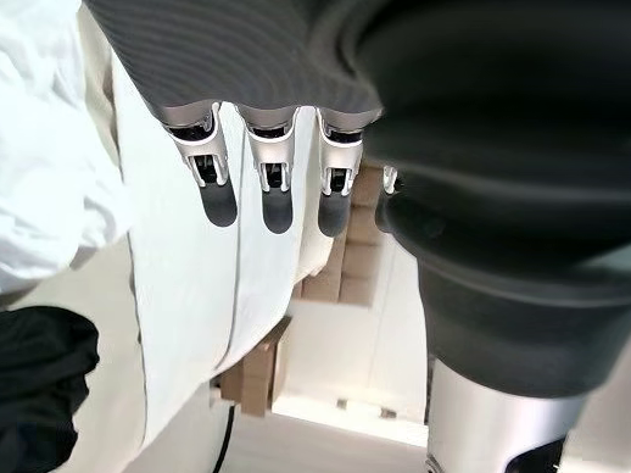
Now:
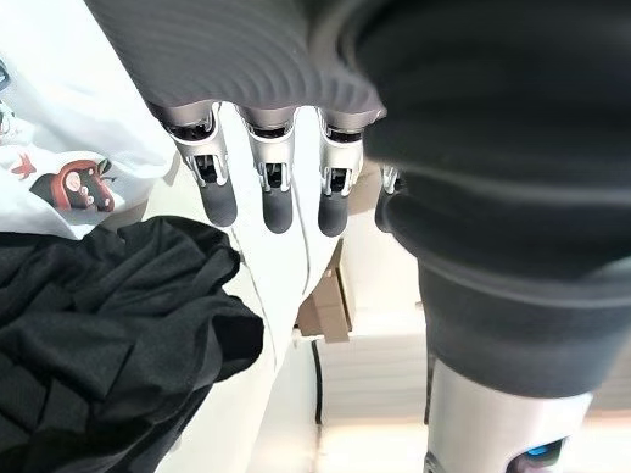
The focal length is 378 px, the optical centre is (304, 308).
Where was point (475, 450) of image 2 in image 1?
on the gripper
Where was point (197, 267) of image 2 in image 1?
[52, 359]
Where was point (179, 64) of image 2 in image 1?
on the gripper
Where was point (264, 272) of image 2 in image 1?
[159, 353]
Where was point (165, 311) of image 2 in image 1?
out of view
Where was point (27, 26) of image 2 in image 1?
out of view
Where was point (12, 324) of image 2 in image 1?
out of view
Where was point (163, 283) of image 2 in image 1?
[2, 372]
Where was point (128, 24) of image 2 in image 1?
on the gripper
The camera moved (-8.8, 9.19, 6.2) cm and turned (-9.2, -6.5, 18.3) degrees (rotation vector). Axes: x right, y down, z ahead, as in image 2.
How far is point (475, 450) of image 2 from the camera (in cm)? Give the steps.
Same point in image 1: it moves with the camera, so can't triangulate
Estimated depth ~ 8.6 cm
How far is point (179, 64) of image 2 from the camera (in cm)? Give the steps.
Same point in image 1: it moves with the camera, so can't triangulate
Estimated depth ~ 7.1 cm
